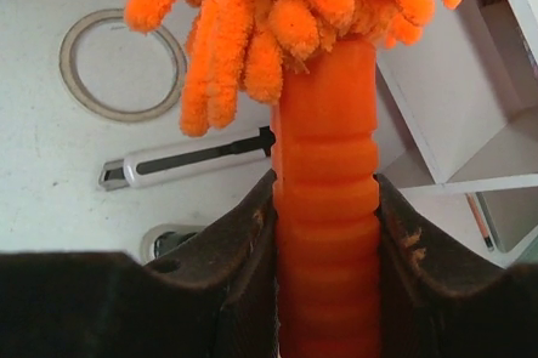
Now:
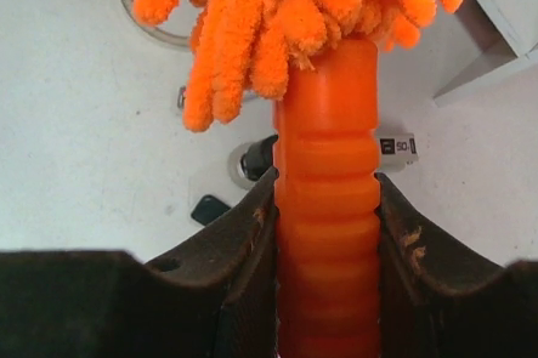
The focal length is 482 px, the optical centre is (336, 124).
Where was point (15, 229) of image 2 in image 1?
out of view
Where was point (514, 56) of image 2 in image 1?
[432, 181]
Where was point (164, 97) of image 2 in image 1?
[86, 169]
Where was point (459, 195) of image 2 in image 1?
hidden
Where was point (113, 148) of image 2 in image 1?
[20, 219]
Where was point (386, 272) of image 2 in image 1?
on the gripper
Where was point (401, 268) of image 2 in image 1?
on the gripper
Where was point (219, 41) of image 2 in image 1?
moved
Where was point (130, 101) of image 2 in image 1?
[49, 170]
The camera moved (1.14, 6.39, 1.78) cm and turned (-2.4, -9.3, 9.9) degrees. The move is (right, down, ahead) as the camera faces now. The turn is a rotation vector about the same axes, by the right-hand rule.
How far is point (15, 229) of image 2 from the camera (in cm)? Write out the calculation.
Match in image 1: out of view, so can't triangulate
Depth: about 30.1 cm
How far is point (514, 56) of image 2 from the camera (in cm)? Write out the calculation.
Match in image 1: (432, 181)
Lens distortion: small
Without the rotation = (432, 181) rotated by (2.4, 9.3, -9.9) degrees = (523, 138)
Shift in y = 138 - 56 = 82 px
Pixels from centre = 138 - 124 = 14 px
Depth = (focal length * move down - pixels from centre * move ahead) / shift = (482 * 6.39 - 14 * 1.78) / 82 = (3079.98 - 24.92) / 82 = 3055.06 / 82 = 37.3 cm
